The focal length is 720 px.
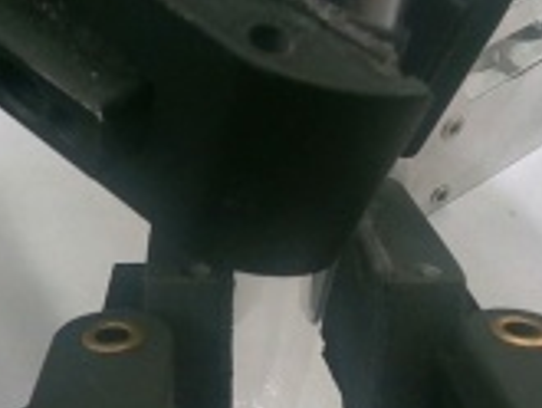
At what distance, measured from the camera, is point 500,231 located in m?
0.242

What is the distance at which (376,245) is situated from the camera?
0.086 metres

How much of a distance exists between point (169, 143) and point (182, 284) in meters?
0.023

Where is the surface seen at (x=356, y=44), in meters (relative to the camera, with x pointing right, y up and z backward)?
(0.007, 0.014, -0.065)

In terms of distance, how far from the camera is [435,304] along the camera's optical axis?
0.266 feet

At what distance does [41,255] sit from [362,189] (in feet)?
0.645

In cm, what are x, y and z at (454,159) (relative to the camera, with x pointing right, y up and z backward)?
(5.9, 1.4, -23.5)

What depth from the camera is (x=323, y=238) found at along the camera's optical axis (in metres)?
0.084

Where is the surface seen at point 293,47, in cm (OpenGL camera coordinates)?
(0.2, 1.5, -6.8)

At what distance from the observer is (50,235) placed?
0.257 m

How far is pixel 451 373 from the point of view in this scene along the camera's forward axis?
77mm

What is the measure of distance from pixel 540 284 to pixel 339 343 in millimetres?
153

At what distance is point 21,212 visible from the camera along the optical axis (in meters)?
0.265

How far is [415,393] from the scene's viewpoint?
0.084 meters

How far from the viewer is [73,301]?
236 millimetres
